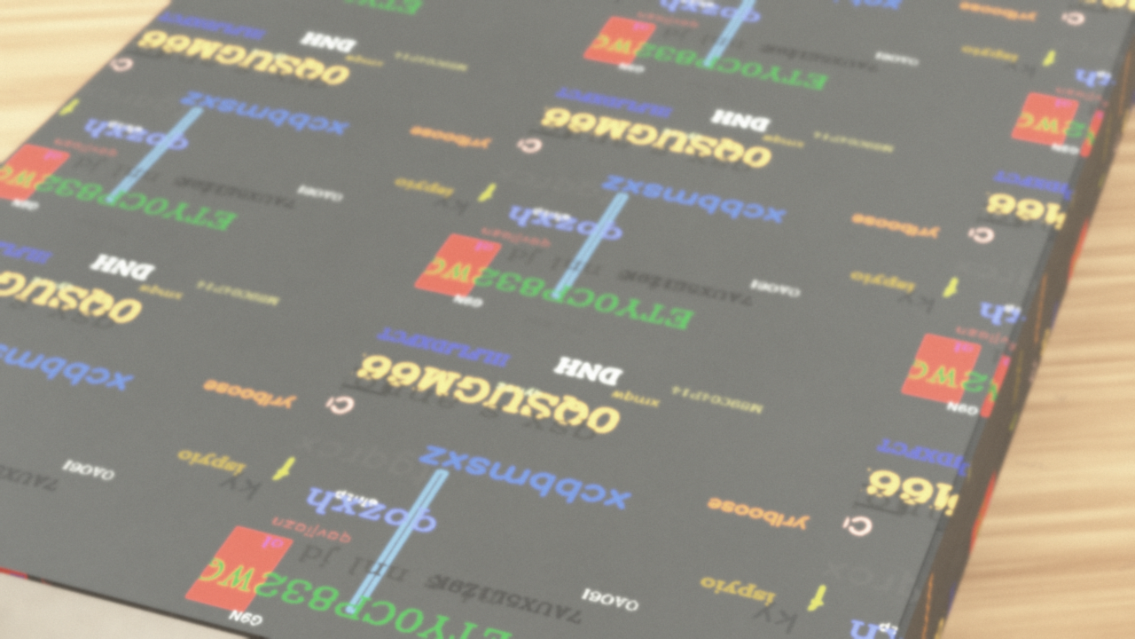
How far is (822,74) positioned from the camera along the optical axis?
0.42 m

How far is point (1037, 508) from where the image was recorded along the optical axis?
1.209 feet

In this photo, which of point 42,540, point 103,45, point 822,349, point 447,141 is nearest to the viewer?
point 42,540

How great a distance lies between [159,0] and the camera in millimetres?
493

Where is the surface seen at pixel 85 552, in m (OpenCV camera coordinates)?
(-0.061, 0.029, 0.319)

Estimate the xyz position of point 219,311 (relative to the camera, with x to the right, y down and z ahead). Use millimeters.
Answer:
(-50, -1, 362)

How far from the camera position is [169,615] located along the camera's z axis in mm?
310

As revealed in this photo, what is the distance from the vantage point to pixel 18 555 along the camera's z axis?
0.32 metres

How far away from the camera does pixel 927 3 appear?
17.31 inches

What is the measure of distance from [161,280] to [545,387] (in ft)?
0.20

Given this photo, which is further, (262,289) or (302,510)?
(262,289)

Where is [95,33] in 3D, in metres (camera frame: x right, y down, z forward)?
(-0.090, -0.054, 0.482)

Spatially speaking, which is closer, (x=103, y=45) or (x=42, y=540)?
(x=42, y=540)

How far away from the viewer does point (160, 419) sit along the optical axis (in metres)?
0.34

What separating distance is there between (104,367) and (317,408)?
0.103ft

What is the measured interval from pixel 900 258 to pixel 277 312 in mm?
92

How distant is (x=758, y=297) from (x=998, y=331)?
3.4 cm

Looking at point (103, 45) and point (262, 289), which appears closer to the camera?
point (262, 289)

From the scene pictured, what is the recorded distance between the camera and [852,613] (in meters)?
0.31

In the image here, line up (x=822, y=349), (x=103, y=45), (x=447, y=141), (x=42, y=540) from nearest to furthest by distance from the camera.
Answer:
(x=42, y=540) < (x=822, y=349) < (x=447, y=141) < (x=103, y=45)

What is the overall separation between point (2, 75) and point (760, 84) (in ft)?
0.48

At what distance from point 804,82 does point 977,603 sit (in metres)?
0.10

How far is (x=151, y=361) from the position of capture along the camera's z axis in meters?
0.35
